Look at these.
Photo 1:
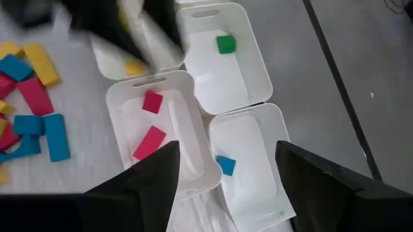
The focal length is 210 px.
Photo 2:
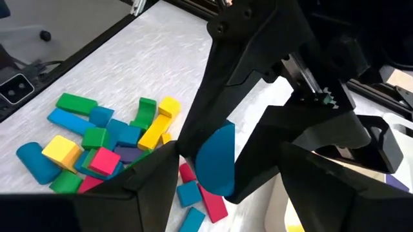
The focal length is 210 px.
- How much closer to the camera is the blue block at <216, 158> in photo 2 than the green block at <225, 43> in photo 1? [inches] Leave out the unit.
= 14
